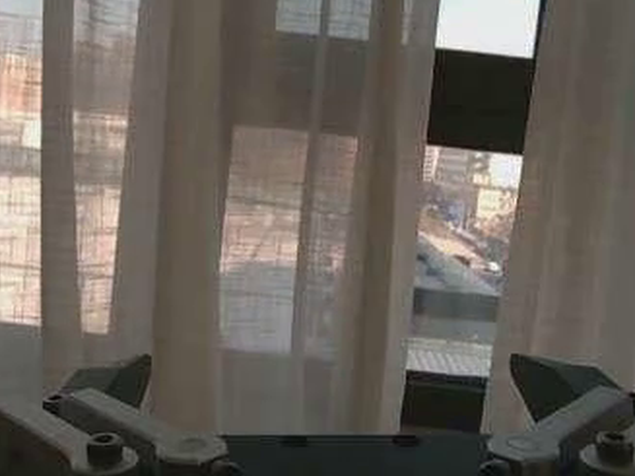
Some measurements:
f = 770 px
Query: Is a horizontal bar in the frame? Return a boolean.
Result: true
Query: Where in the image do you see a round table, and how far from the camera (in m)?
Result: I can't find the round table in this picture.
